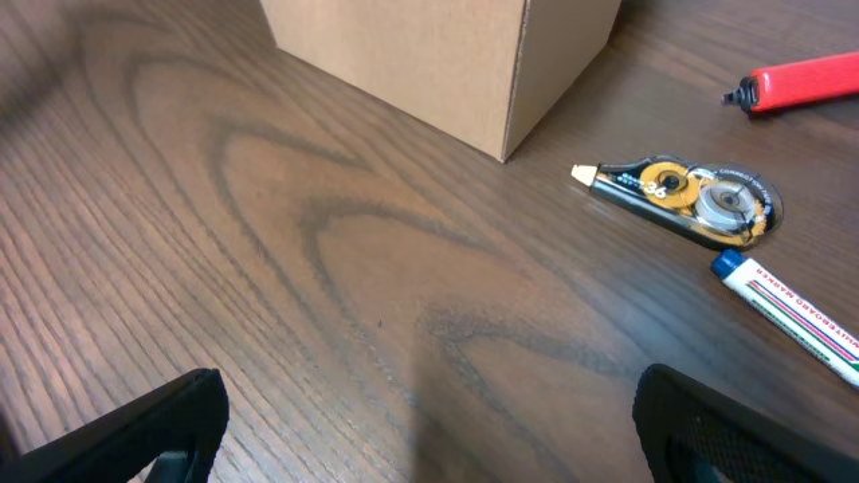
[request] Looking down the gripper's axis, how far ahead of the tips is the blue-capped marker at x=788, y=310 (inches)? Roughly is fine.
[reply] Approximately 3 inches
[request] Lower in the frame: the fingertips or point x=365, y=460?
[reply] Point x=365, y=460
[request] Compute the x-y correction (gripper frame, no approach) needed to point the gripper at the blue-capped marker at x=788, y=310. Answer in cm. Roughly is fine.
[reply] Right 15 centimeters, down 3 centimeters
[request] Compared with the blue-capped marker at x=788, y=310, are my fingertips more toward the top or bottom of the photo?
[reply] Bottom
